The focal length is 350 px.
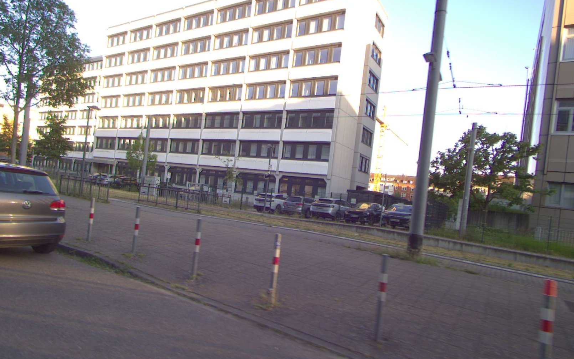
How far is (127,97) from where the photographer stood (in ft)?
175

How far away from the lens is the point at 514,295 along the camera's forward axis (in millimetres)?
6342

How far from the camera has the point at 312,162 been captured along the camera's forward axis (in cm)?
3580

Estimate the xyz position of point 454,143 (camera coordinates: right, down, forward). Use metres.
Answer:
(10.94, -2.24, 23.55)

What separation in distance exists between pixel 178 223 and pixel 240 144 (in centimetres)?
3052

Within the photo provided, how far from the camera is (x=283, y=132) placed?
124 feet

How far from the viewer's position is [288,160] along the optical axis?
3733 cm

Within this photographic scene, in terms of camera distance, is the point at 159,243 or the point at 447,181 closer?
the point at 159,243

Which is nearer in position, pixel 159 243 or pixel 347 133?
pixel 159 243

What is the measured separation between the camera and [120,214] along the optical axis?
469 inches

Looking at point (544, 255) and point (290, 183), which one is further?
point (290, 183)

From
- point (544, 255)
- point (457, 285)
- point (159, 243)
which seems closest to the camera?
point (457, 285)

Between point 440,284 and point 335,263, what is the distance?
6.54 feet

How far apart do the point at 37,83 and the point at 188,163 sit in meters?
35.8

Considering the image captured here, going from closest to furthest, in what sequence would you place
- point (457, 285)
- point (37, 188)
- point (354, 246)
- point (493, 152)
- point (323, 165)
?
point (37, 188)
point (457, 285)
point (354, 246)
point (493, 152)
point (323, 165)

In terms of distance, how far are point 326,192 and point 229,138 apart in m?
13.9

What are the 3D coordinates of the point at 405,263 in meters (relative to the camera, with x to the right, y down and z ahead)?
(2.70, 1.86, 8.08)

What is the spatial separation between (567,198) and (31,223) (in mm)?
28707

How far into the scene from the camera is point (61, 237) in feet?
18.9

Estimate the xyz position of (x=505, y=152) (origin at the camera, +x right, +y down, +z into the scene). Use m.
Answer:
(14.53, -1.69, 24.07)

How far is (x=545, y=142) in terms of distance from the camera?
24.0m

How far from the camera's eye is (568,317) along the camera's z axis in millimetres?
5389

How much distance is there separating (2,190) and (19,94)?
19.7 ft
